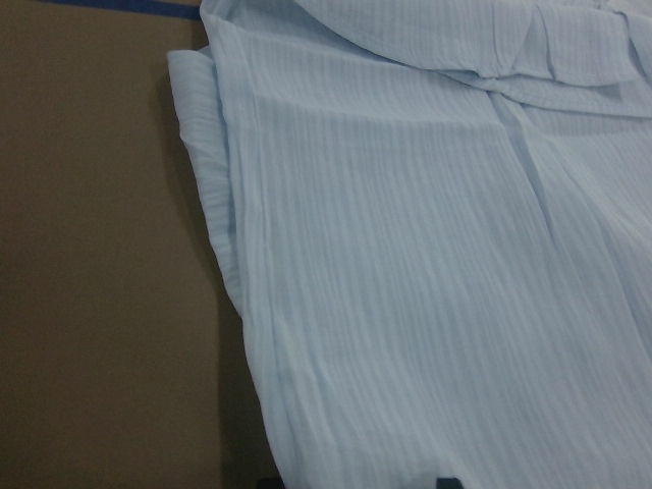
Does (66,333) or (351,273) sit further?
(351,273)

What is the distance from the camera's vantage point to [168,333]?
170 millimetres

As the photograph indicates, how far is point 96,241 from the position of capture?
0.582ft

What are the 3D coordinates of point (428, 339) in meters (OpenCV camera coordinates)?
(0.041, 0.038, 0.193)

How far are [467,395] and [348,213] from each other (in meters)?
0.09

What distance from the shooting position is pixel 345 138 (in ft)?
0.74

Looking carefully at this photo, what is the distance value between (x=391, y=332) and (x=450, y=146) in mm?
107

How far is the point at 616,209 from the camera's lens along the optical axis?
253 mm

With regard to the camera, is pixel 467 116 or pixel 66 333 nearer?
pixel 66 333

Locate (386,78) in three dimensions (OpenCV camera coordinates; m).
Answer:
(0.032, -0.088, 0.249)

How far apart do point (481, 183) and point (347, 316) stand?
4.07 inches

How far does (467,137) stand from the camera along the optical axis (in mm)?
248

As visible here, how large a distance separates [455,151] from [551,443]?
140 millimetres

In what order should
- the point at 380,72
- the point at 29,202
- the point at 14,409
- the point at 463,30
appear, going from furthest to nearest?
the point at 463,30
the point at 380,72
the point at 29,202
the point at 14,409

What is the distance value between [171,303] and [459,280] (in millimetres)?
121

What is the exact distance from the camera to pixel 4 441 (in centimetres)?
14.4

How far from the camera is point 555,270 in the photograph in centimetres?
22.6

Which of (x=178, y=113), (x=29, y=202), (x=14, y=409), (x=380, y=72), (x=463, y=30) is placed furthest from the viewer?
(x=463, y=30)

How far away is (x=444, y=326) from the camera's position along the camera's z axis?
0.20 metres

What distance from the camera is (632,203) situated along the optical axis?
0.845ft

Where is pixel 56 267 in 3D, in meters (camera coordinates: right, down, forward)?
(-0.097, 0.007, 0.170)

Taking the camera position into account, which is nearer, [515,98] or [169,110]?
[169,110]

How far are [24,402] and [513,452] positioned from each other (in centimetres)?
17.3
